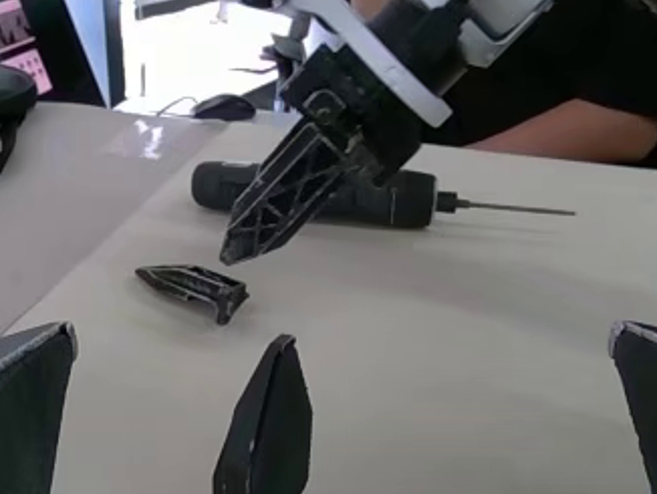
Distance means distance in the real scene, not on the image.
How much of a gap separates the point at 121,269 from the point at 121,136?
0.270 metres

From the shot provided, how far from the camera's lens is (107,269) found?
1.587 ft

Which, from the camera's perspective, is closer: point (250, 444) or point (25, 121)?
point (250, 444)

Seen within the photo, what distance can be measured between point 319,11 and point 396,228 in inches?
9.50

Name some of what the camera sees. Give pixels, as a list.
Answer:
- long black pen-shaped electric screwdriver [339,200]

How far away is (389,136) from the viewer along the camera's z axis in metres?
0.344

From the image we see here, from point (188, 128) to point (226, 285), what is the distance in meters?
0.343

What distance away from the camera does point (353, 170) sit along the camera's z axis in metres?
0.355

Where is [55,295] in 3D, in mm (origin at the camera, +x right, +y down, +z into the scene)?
(-158, 28, 451)

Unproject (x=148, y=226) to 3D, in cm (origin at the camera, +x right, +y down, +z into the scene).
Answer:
(-12.5, -1.4, 54.5)

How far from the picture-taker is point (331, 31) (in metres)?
0.345

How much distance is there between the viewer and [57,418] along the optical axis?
0.094m

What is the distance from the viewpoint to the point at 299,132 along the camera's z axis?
353 mm

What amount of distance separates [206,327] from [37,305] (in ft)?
0.328

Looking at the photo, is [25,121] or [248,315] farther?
[25,121]

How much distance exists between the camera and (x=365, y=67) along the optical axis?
1.101 feet

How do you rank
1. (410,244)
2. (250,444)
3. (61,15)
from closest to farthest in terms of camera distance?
(250,444), (410,244), (61,15)

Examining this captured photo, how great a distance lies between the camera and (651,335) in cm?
9.5
